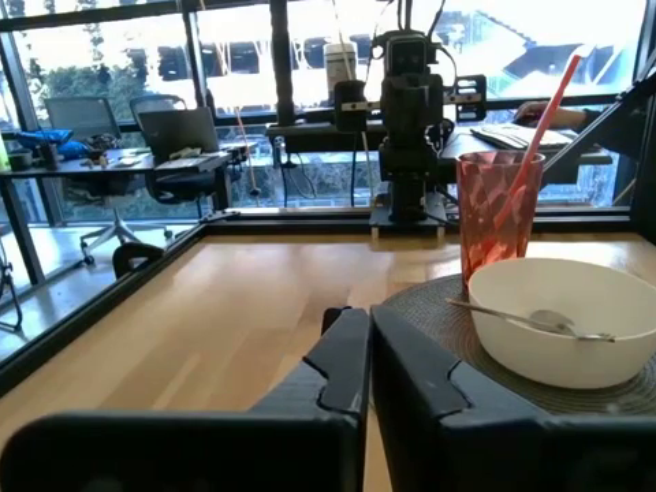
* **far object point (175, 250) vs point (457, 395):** point (175, 250)
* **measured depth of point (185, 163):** 222.2 centimeters
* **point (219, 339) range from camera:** 47.2 centimeters
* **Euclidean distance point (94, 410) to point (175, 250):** 36.9 centimeters
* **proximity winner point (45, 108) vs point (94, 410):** point (94, 410)
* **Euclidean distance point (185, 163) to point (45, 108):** 190.8 centimeters
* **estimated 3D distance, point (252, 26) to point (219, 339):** 323.5 centimeters
